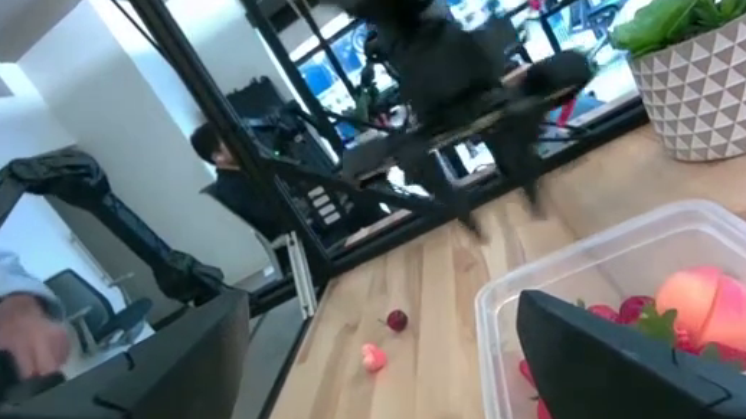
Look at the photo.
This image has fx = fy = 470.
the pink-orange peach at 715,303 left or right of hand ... Right.
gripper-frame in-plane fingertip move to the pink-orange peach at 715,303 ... Right by 0.19 m; down by 0.07 m.
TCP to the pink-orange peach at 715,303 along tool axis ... 0.13 m.
